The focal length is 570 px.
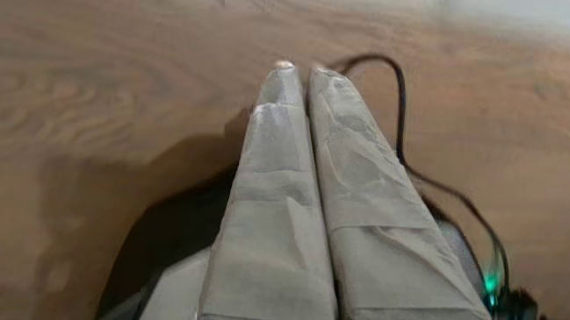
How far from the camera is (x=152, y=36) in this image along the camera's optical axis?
2.499 feet

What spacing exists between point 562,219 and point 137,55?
2.836ft

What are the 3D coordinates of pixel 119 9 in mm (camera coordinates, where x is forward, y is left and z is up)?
(732, 221, 200)

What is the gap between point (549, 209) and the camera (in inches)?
44.15

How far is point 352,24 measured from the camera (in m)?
0.834

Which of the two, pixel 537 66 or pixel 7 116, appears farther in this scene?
pixel 537 66

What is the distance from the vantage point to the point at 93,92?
2.542 ft

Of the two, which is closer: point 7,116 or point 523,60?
point 7,116

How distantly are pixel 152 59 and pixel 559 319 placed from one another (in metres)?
1.039

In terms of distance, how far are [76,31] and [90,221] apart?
297 millimetres

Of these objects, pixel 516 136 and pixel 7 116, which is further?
pixel 516 136

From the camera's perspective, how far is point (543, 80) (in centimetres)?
97.4

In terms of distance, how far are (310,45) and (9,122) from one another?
0.438 m

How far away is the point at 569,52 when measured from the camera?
3.158 feet

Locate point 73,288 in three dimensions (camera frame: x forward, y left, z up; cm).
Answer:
(91.2, 33.9, -20.4)

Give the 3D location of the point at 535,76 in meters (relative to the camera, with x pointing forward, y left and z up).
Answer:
(0.967, -0.417, 0.141)

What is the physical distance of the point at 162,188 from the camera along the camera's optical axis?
87.4 cm

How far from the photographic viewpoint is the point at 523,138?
102.1cm

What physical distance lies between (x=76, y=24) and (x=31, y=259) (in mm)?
377

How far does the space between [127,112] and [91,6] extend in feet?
0.520

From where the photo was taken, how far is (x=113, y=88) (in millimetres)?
780
